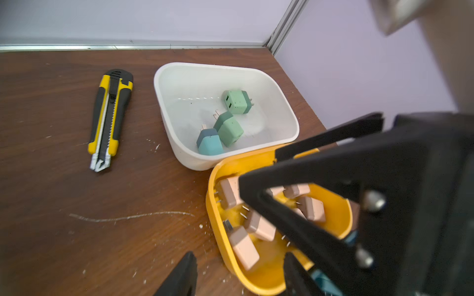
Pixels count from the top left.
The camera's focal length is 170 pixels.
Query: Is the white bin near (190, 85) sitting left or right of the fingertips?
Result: Left for the white bin near (190, 85).
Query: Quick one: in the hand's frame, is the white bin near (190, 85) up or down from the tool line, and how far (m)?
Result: The gripper's vertical error to the white bin near (190, 85), expressed in its own frame, is 0.066 m up.
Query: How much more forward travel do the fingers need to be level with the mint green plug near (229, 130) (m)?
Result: About 0.217 m along the axis.
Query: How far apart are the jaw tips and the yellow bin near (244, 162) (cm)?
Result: About 17.3 cm straight-line.
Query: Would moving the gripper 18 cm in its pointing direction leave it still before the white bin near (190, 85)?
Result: Yes
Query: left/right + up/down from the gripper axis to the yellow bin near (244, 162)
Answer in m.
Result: Go 0.011 m to the right and 0.033 m down.
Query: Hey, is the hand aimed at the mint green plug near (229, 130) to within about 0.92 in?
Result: Yes
